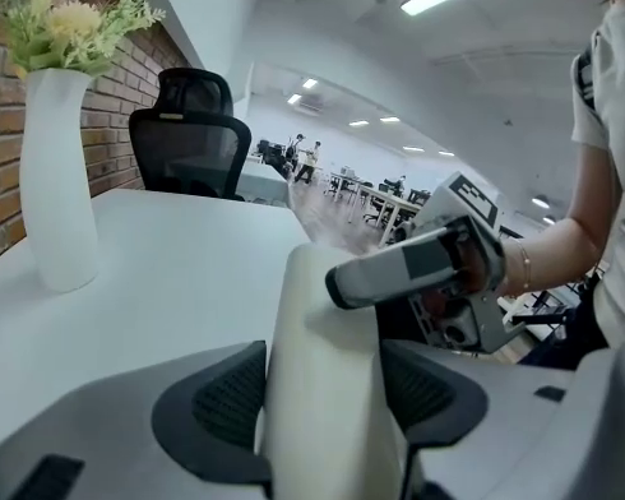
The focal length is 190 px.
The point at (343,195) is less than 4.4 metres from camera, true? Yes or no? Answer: No.
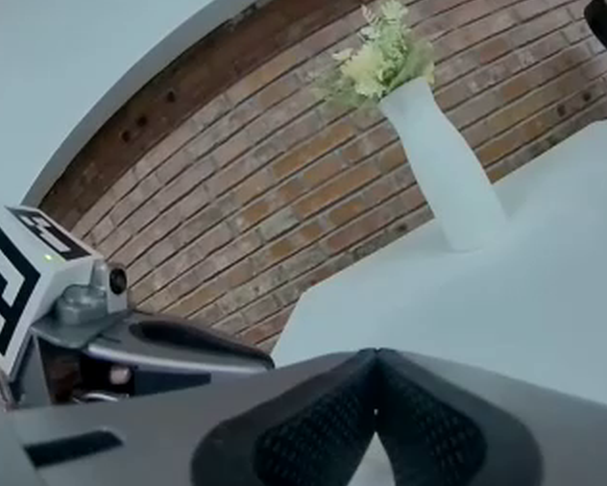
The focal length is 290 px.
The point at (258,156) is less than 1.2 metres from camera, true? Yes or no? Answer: Yes.
